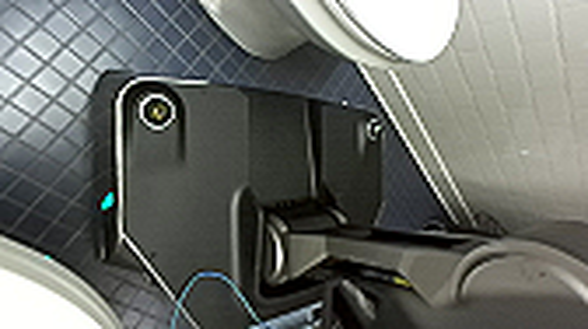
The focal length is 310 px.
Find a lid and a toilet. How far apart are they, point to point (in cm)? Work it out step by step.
Lid: at (407, 26), depth ≈ 56.2 cm
Toilet: at (383, 33), depth ≈ 52.4 cm
Gap in the image plane ≈ 6.4 cm
Depth gap = 56.2 - 52.4 = 3.8 cm
Total distance = √(gap in the image plane² + depth gap²) = √(6.4² + 3.8²) = 7.4 cm
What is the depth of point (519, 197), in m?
1.311
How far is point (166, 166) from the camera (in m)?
0.511
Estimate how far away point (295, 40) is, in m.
0.853
